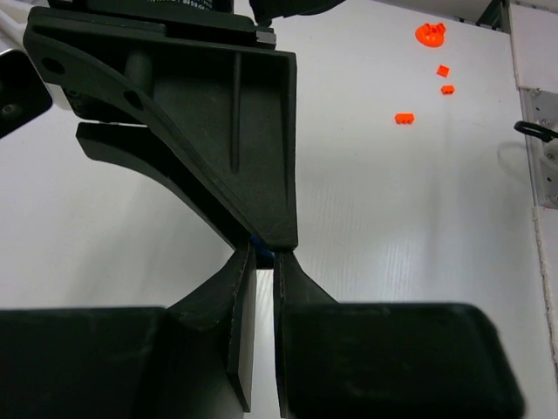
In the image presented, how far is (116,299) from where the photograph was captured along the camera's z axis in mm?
330

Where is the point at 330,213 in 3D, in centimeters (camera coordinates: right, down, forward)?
(5.5, 0.4, 39.4)

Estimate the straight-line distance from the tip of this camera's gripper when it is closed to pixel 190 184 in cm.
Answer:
4.7

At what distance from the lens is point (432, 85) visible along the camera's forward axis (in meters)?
0.500

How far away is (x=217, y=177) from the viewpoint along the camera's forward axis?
0.133 meters

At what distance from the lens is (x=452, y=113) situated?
18.91 inches

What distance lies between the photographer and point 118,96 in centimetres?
13.5

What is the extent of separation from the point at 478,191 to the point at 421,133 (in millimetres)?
105

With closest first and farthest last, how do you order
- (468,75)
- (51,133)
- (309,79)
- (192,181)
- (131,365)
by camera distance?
(131,365), (192,181), (51,133), (309,79), (468,75)

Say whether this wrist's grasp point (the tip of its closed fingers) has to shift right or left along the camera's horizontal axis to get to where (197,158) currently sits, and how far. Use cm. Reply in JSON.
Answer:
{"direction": "left", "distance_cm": 2.6}

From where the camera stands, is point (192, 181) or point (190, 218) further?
point (190, 218)

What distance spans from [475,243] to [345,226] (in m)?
0.157

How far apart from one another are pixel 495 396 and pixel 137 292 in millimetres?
352

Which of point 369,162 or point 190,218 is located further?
point 369,162

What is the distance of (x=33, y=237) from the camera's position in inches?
13.62

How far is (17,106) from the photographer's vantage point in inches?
6.66

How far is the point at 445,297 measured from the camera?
0.367 m

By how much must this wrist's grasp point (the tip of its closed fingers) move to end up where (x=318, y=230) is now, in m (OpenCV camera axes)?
(0.047, 0.004, 0.235)

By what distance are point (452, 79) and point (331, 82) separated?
7.48 inches

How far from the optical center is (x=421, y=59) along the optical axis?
52.0cm

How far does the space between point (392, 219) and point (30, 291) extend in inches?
15.14

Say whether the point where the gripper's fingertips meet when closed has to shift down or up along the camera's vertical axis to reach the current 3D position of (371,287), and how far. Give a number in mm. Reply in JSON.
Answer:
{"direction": "down", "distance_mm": 64}

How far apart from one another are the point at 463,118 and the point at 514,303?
0.839ft

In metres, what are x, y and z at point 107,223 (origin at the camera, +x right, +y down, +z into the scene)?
(-0.185, 0.014, 0.361)

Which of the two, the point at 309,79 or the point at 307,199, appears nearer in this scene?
the point at 307,199

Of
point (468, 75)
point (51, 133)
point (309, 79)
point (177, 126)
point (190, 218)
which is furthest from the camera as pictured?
point (468, 75)

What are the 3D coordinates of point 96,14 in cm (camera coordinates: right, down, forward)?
(-7.2, -7.6, 13.1)
